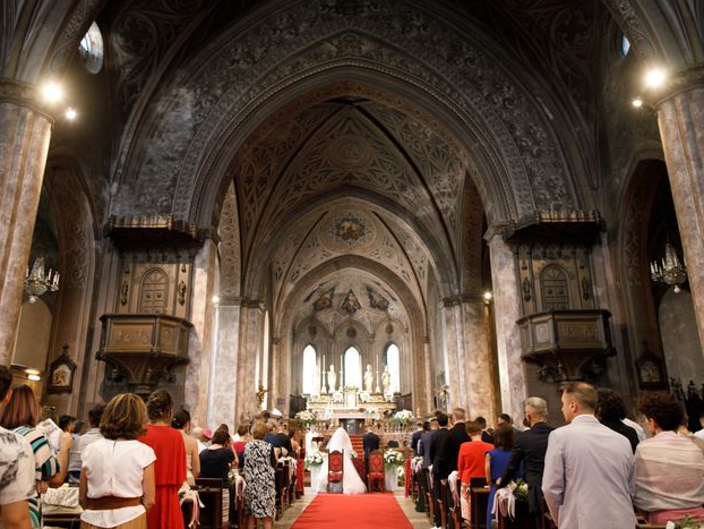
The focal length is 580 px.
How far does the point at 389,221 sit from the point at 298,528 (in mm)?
15559

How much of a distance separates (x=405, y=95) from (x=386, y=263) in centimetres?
1334

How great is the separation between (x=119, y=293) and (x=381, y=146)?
32.9 feet

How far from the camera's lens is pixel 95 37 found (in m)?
12.2

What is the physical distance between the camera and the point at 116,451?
3346 millimetres

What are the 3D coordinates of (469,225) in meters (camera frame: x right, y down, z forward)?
(3.63, -1.19, 18.09)

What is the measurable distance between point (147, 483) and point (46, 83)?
6909 mm

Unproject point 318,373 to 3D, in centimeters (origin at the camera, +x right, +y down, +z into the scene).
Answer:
(-193, 628, 3366)

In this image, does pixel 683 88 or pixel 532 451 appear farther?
pixel 683 88

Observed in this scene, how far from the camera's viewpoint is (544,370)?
11.2 metres

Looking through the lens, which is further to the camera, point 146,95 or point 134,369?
point 146,95

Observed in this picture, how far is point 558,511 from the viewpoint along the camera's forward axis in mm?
3401

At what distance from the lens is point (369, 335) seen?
3606 centimetres

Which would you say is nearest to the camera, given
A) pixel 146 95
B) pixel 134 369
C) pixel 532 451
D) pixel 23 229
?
pixel 532 451

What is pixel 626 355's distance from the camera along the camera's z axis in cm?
1132

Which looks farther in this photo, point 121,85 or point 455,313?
point 455,313

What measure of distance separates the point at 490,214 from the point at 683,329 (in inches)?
316

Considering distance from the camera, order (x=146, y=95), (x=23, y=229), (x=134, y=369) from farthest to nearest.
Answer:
(x=146, y=95) > (x=134, y=369) > (x=23, y=229)

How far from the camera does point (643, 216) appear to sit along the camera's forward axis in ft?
38.5

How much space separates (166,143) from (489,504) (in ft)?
34.1

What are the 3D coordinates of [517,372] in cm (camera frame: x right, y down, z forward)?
(325, 211, 1143)

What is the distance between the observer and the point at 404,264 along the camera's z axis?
25264mm

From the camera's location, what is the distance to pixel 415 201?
1993 cm
